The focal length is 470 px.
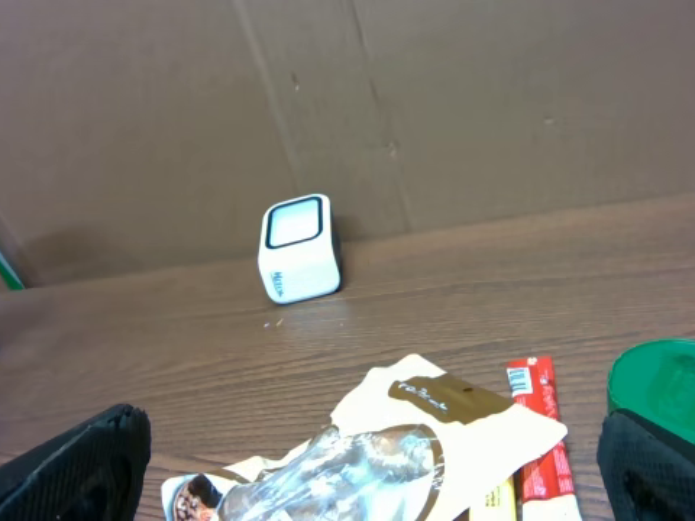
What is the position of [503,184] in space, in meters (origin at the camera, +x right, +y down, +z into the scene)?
(0.195, -0.095, 0.574)

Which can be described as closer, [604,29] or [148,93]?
[604,29]

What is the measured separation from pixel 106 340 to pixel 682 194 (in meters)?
0.724

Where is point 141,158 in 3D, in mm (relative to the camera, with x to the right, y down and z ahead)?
(-316, -157, 740)

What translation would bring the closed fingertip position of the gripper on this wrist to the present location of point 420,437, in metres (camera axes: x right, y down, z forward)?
(0.040, 0.075, 0.192)

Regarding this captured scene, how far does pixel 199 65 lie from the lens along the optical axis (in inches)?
24.79

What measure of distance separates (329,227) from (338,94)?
173 mm

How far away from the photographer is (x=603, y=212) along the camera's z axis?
534 mm

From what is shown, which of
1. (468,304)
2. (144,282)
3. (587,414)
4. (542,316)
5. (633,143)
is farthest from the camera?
(144,282)

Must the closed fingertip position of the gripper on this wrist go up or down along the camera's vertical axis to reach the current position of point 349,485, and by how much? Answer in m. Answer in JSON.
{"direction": "down", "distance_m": 0.099}

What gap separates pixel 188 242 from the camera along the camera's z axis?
2.603 ft

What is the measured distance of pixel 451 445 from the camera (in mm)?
276

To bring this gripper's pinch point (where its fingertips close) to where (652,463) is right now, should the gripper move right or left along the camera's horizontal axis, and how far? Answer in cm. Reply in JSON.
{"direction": "right", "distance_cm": 4.4}

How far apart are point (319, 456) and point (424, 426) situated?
7.0 centimetres

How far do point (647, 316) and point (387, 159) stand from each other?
35.8cm

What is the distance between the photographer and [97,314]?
712 millimetres

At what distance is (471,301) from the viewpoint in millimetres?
455

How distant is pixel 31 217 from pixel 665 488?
104.3 cm

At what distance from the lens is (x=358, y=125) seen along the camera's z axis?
0.598 m

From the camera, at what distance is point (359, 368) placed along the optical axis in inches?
16.32

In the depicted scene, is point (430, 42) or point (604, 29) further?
point (430, 42)

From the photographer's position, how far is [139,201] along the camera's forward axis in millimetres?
786

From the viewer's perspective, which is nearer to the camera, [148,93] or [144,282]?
[148,93]

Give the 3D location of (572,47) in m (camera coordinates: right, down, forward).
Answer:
(0.239, -0.226, 0.480)

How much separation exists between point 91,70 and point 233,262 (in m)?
0.339

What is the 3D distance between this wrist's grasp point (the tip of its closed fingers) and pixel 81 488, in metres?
0.051

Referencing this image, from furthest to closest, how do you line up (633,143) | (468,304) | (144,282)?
(144,282), (633,143), (468,304)
